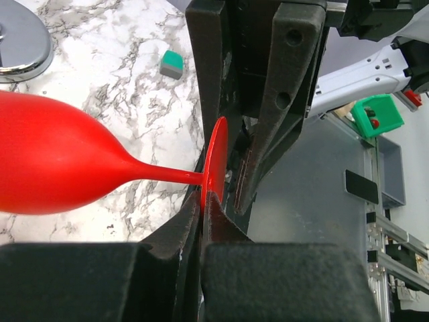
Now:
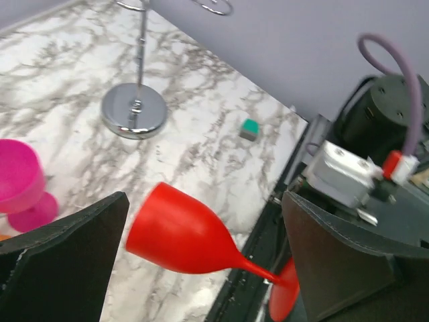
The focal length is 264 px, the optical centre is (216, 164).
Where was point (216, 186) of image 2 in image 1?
[137, 139]
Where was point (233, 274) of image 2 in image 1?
hidden
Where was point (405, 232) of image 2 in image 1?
[333, 164]
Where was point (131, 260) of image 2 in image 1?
hidden
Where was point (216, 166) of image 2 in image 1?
[134, 113]
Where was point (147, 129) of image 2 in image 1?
[22, 67]
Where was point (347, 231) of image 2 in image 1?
on the gripper
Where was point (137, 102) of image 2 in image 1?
out of view
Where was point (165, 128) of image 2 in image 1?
[51, 65]
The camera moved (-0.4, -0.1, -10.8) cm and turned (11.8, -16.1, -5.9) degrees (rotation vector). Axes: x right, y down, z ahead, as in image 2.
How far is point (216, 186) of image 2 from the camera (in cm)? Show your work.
Same point in image 1: (137, 139)
Lens distortion: small
With the camera's turn undone = (137, 139) rotated by (-11.8, 16.1, 5.9) degrees = (214, 190)
Shift in y = 190 - 186 = 4 px, too small to triangulate
Depth ≈ 58.9 cm
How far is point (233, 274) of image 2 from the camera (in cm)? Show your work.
Same point in image 1: hidden, so can't triangulate
Depth ≈ 51.3 cm
